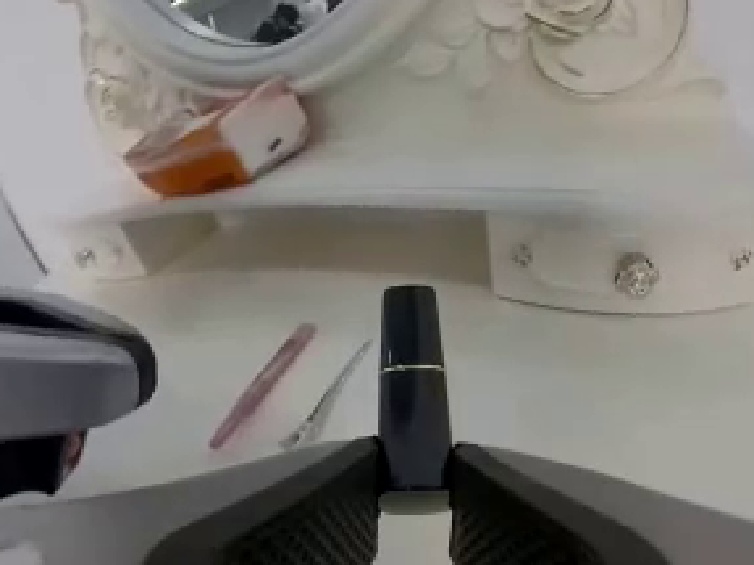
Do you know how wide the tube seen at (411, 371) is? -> Best guess: 20 mm.
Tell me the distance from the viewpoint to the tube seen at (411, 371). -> I'd estimate 121 mm.
